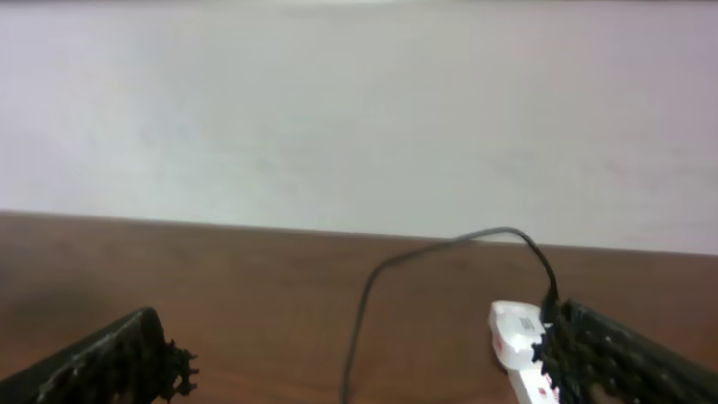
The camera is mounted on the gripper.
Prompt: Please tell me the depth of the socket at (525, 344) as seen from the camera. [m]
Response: roughly 0.340 meters

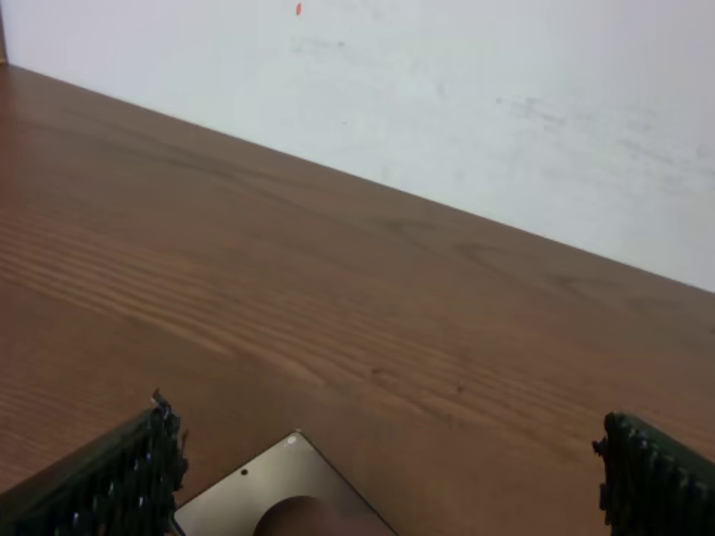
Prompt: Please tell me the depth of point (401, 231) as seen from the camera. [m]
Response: roughly 0.525 meters

